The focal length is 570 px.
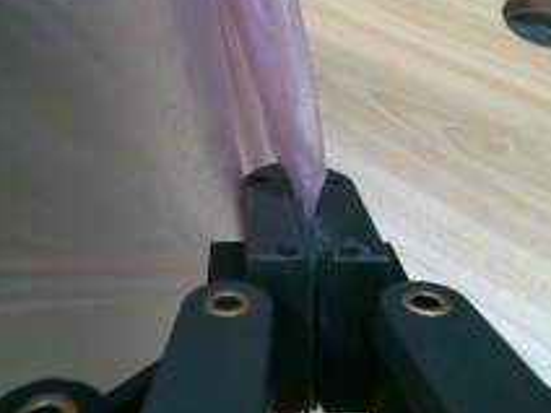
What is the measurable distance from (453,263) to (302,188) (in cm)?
14.1

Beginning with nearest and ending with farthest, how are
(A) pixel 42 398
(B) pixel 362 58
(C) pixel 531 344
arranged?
(A) pixel 42 398, (C) pixel 531 344, (B) pixel 362 58

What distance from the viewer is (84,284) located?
8.55 inches

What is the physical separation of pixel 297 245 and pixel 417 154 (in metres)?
0.186

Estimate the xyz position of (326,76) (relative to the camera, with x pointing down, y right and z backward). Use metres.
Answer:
(-0.067, 0.026, -0.287)

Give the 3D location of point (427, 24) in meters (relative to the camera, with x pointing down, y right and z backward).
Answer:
(-0.099, 0.082, -0.304)

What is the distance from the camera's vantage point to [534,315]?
0.713ft

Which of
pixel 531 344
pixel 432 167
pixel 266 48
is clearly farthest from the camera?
pixel 432 167

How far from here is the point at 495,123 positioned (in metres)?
0.267

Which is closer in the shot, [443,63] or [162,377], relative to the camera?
[162,377]

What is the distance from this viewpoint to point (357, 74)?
0.288 metres

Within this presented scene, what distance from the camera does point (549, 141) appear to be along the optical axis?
25.9cm

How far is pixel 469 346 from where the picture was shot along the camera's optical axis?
6.5 centimetres

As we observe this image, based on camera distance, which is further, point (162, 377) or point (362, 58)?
point (362, 58)

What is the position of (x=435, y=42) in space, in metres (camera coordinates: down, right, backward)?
(-0.086, 0.084, -0.296)

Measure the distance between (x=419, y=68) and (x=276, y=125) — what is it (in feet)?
0.634

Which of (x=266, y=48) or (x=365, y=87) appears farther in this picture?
(x=365, y=87)

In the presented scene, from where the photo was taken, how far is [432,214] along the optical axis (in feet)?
0.796

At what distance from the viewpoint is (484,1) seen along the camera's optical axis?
0.312 meters

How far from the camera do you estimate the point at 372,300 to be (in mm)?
82

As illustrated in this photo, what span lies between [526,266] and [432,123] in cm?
7.8

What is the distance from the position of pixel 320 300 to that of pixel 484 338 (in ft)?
0.082
